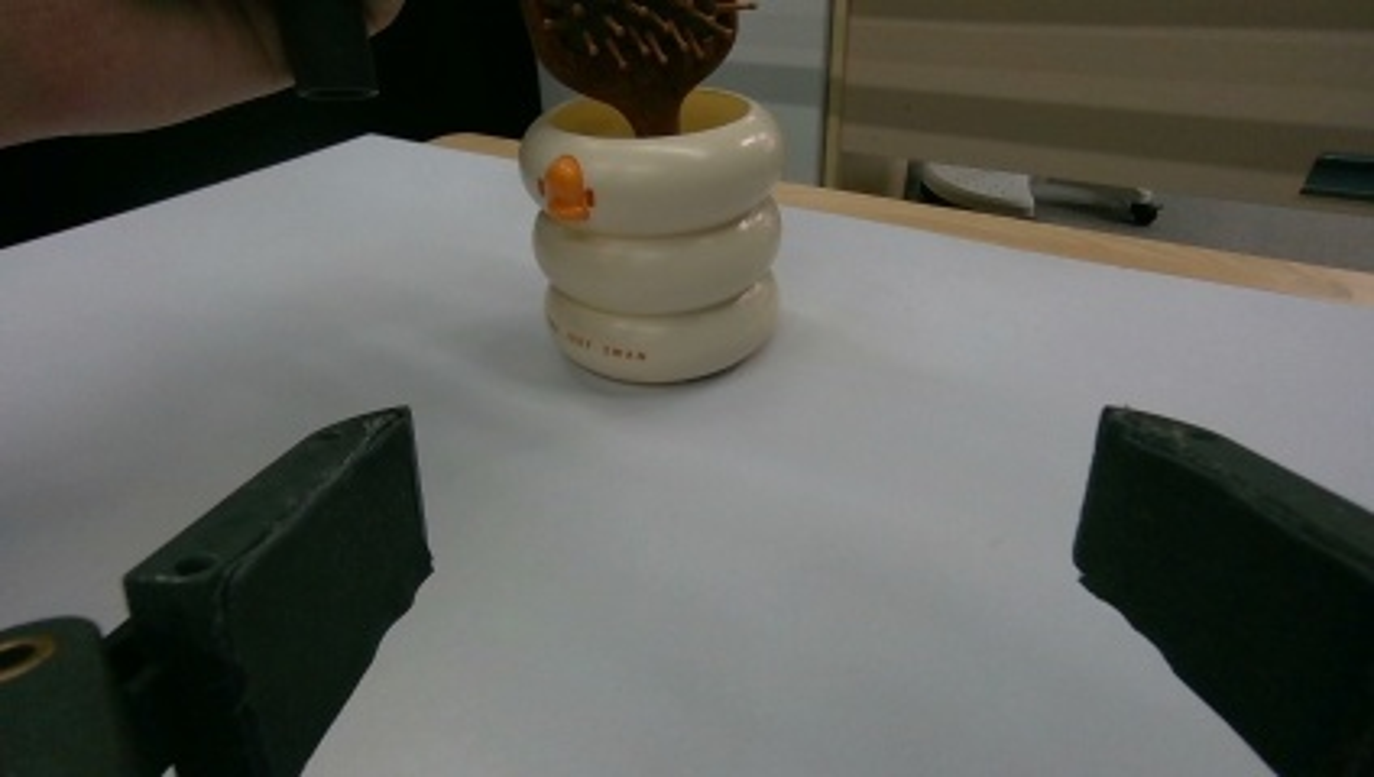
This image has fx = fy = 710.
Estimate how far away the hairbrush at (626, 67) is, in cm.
26.2
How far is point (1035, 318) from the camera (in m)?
0.325
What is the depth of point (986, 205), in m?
1.838
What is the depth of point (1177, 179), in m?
1.216
